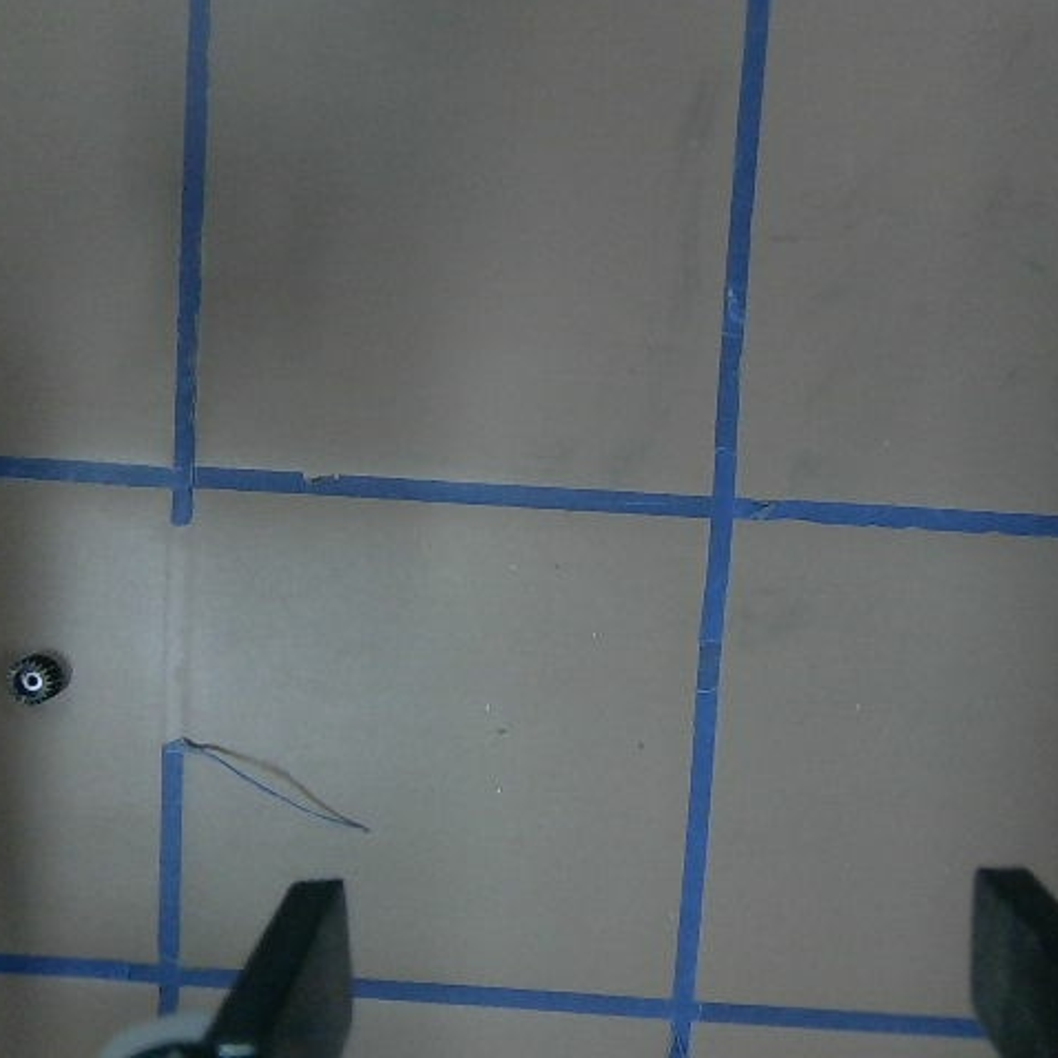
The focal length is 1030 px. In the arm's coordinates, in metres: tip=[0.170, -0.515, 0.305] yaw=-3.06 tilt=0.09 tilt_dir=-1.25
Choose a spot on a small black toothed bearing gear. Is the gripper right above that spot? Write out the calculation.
Small black toothed bearing gear: pixel (38, 676)
Where the gripper would land: (620, 635)
Error right in the picture ≈ -0.266 m
Error up in the picture ≈ -0.014 m
Picture right, in the arm's axes = (cos(yaw), sin(yaw)) = (cos(-3.06), sin(-3.06)) = (-0.997, -0.082)
Picture up, in the arm's axes = (-sin(yaw), cos(yaw)) = (0.082, -0.997)
Move = error right × picture right + error up × picture up = -0.266 × (-0.997, -0.082) + (-0.014) × (0.082, -0.997) = (0.264, 0.036) m
Target = tip + move = (0.170, -0.515) + (0.264, 0.036) = (0.434, -0.479) m
Length of the move = √(0.264² + 0.036²) = 0.266 m
Lined up (within 0.02 m)? 0.266 ≥ 0.02, so no
